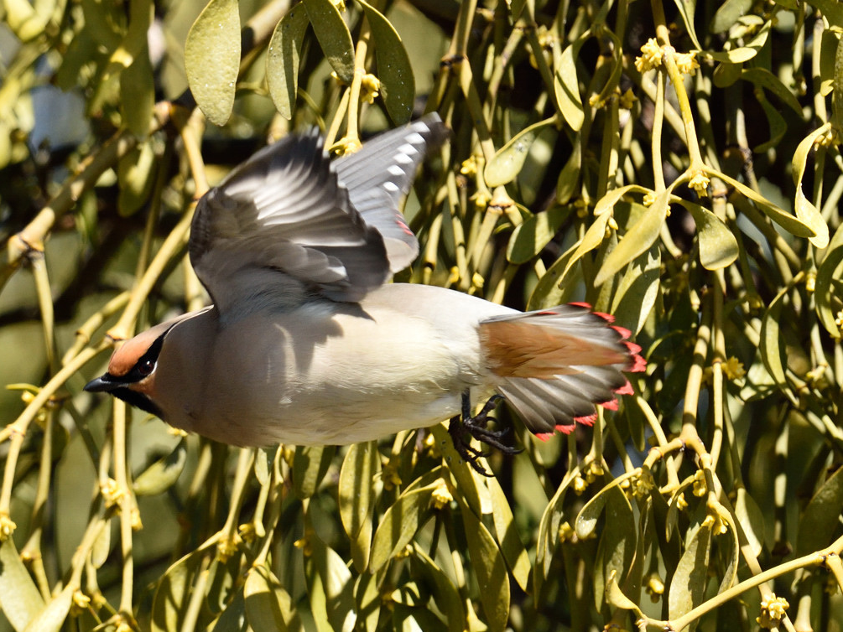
Operator: Measure the bird at (x=353, y=318) for me, longest side. (Unit: mm) Number only.
Robot: 181
Operator: dist the bird at (x=353, y=318) to the green leaf at (x=689, y=583)? (Unit: mm) Number only.
Robot: 148
